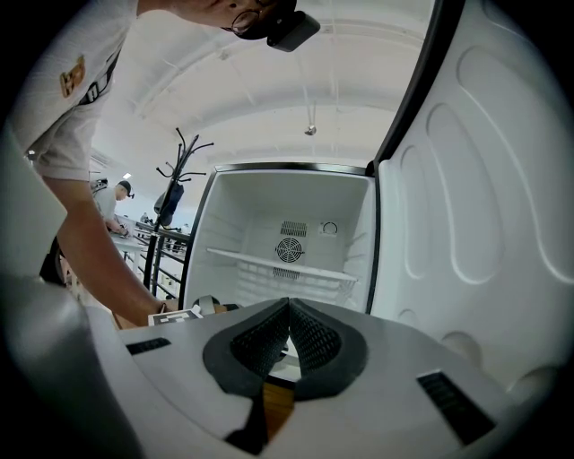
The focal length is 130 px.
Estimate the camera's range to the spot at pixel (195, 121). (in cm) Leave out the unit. 265
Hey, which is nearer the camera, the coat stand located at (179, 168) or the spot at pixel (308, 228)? spot at pixel (308, 228)
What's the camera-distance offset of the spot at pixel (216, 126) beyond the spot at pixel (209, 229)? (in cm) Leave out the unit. 249
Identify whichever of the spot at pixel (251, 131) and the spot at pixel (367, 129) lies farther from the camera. spot at pixel (251, 131)
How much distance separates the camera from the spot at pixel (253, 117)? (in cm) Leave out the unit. 259
